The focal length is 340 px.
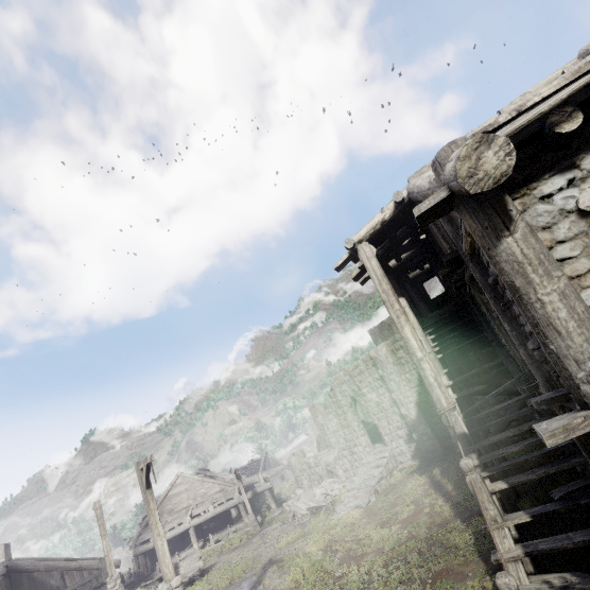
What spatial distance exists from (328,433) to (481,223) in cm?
3211

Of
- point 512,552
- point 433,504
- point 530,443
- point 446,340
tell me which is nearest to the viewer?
point 512,552

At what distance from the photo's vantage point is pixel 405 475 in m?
19.5

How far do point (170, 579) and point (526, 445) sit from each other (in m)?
10.5

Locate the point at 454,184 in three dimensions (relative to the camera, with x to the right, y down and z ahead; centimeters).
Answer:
(181, -124, 384)

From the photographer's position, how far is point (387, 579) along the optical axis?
9.90m

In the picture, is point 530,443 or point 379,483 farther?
point 379,483

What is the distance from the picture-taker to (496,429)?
13376mm

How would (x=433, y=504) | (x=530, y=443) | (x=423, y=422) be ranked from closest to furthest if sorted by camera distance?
(x=530, y=443) → (x=433, y=504) → (x=423, y=422)

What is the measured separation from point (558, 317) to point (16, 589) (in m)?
31.4

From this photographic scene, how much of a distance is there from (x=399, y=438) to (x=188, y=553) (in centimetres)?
2100

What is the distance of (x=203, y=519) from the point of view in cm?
2746

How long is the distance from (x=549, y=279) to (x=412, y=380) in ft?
60.2

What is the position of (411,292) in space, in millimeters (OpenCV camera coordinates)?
(4694, -77, 13553)

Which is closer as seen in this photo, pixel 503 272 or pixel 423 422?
pixel 503 272

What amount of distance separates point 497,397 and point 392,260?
365 inches

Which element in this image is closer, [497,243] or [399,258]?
[497,243]

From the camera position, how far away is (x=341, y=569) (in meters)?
12.0

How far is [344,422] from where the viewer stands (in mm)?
24913

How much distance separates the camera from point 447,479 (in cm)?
1655

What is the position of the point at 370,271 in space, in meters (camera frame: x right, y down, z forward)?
(2.21, -0.67, 9.83)

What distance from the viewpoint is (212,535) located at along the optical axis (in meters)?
27.0

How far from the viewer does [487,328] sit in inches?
400
